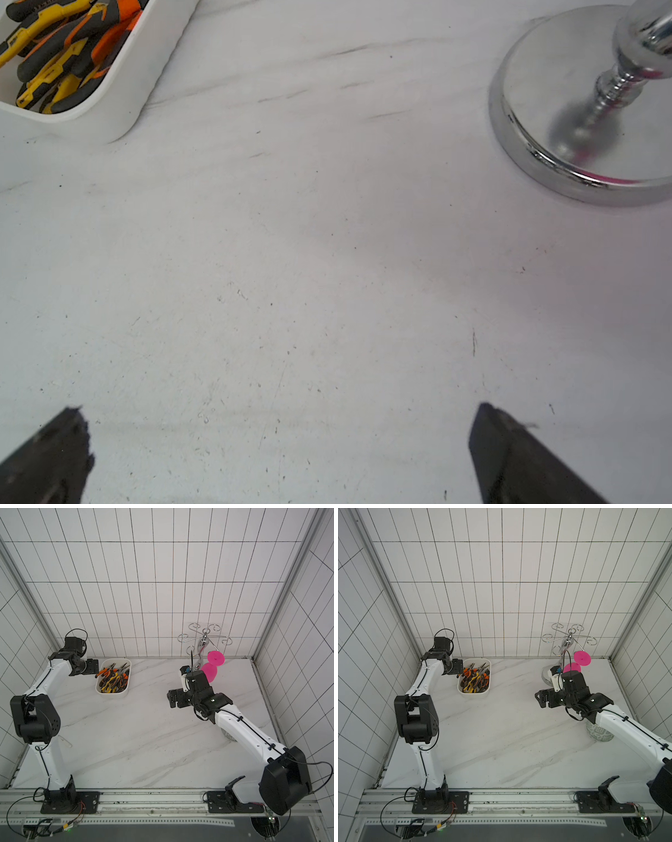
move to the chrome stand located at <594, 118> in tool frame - Right by 0.216 m, then up by 0.013 m, then forward by 0.214 m
